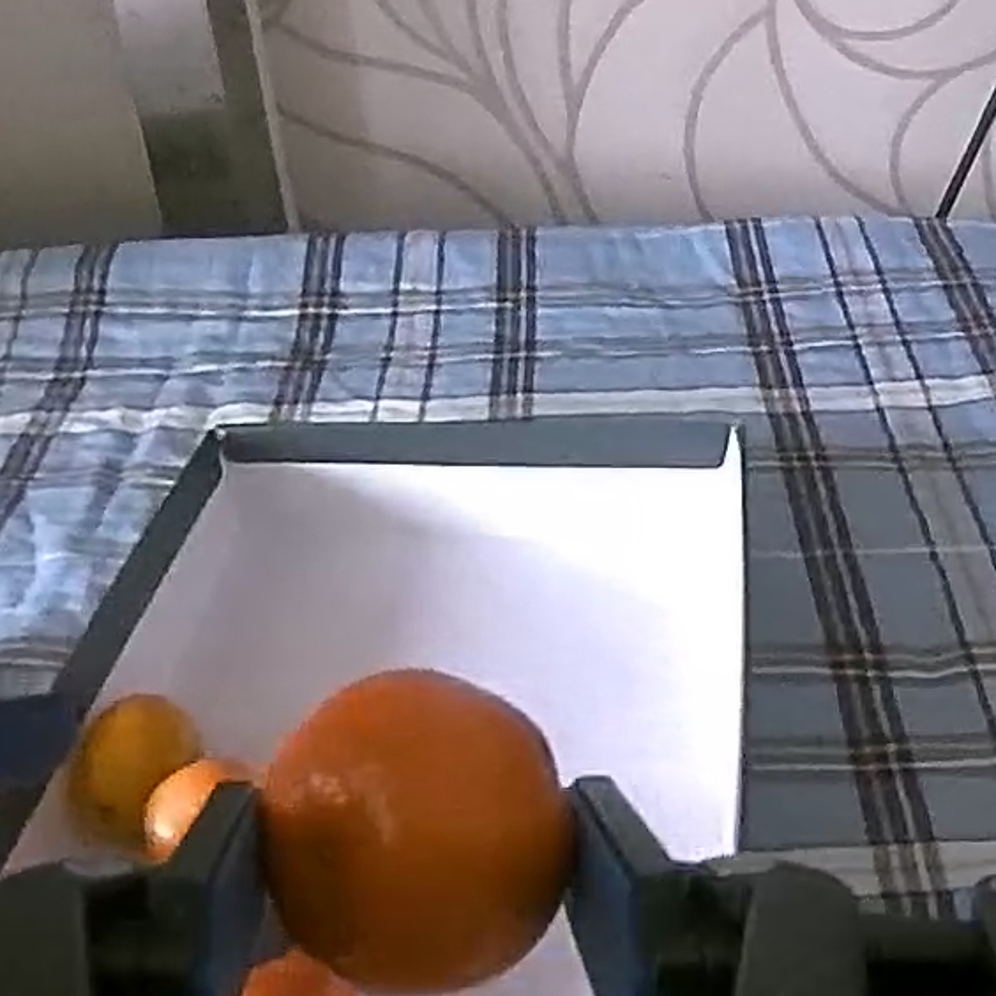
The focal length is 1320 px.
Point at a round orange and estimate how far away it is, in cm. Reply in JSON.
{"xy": [408, 811], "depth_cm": 12.2}
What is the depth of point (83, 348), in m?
0.566
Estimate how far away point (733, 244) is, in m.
0.558
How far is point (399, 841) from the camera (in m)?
0.121
